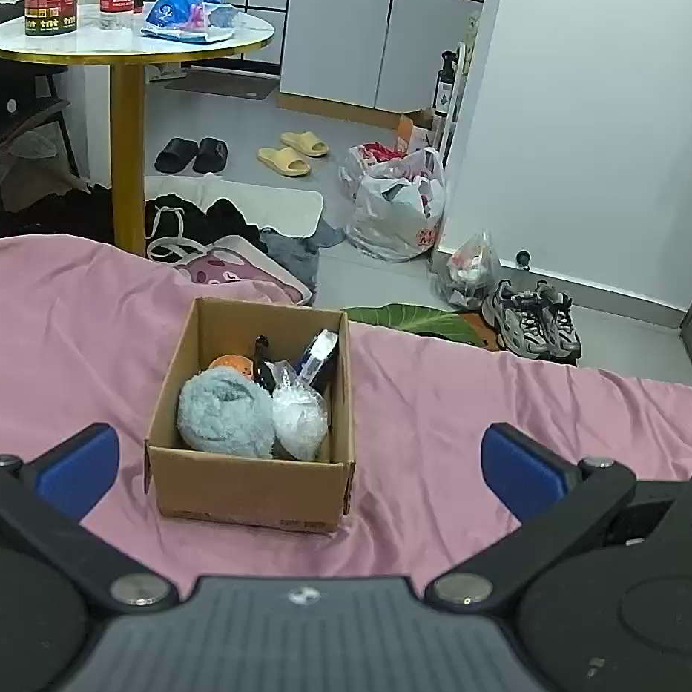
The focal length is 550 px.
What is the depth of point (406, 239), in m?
1.571
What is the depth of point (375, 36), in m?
2.339
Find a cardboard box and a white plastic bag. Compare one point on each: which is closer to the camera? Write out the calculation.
Cardboard box: at (291, 495), depth ≈ 39.2 cm
White plastic bag: at (402, 194), depth ≈ 148.0 cm
Depths: 39.2 < 148.0
Closer to the camera: cardboard box
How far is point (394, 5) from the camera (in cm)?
223.3
